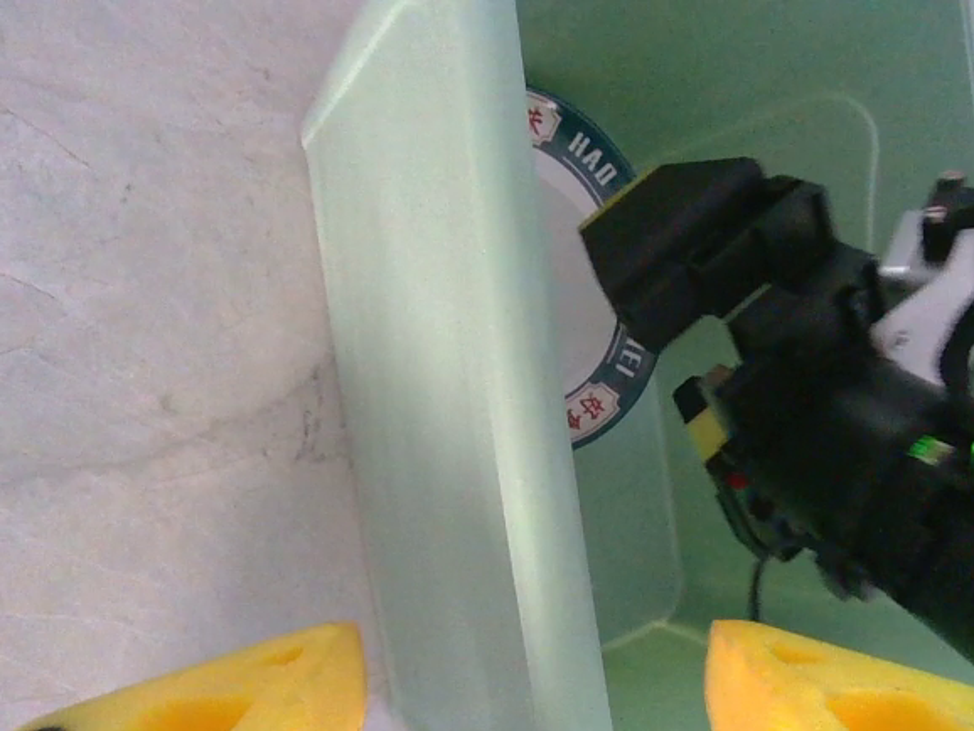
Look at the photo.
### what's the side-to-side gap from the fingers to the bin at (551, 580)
Right by 0.4 cm.

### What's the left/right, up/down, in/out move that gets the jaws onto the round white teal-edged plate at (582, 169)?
Right by 2.8 cm, then up by 3.2 cm, then forward by 30.0 cm.

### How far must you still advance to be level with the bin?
4.2 cm.

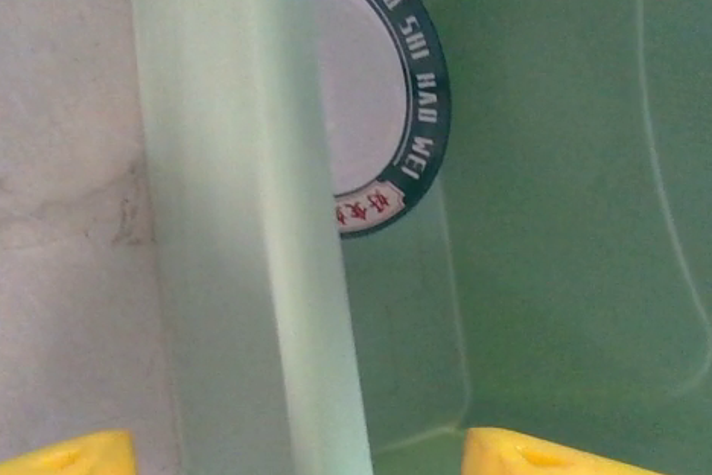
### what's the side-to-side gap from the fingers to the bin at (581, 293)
Right by 16.0 cm.

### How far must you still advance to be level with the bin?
21.5 cm.

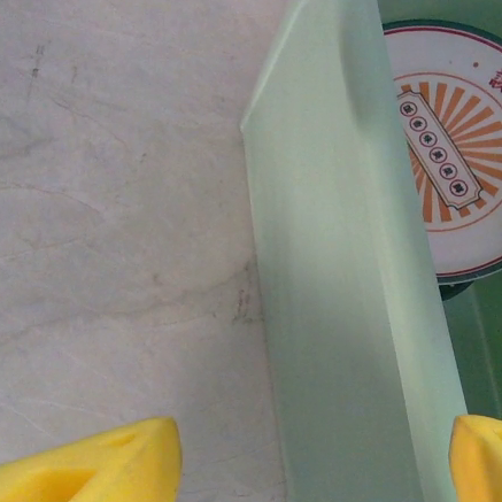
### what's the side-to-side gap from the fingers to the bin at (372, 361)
Right by 2.1 cm.

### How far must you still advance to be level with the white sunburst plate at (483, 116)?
22.0 cm.

